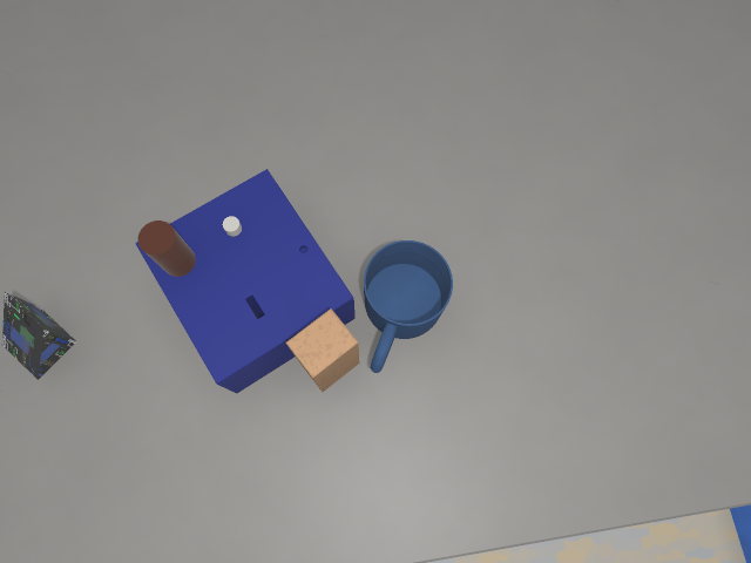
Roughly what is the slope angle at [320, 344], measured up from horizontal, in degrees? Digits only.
0
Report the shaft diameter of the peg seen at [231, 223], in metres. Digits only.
0.013
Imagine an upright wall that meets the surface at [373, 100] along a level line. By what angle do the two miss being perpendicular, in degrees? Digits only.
0
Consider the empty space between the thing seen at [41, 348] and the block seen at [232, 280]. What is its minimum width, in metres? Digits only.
0.094
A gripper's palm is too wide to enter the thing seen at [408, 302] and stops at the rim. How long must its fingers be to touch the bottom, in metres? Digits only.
0.054
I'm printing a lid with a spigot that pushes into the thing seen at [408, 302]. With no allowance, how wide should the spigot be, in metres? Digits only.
0.069
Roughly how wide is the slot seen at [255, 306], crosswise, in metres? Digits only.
0.007
